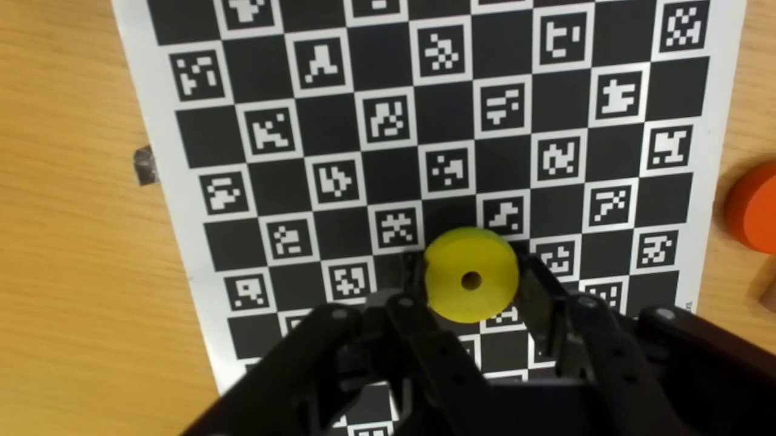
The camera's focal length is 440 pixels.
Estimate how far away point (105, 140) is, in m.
0.170
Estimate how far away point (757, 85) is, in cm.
15.8
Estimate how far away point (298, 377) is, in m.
0.094
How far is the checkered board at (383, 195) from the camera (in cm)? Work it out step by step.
True size: about 19.9 cm
Endpoints: (165, 195), (712, 195)
Apparent size = 712 - 165 = 547 px
Depth = focal length * true size / apparent size = 440 * 19.9 / 547 = 16.0 cm
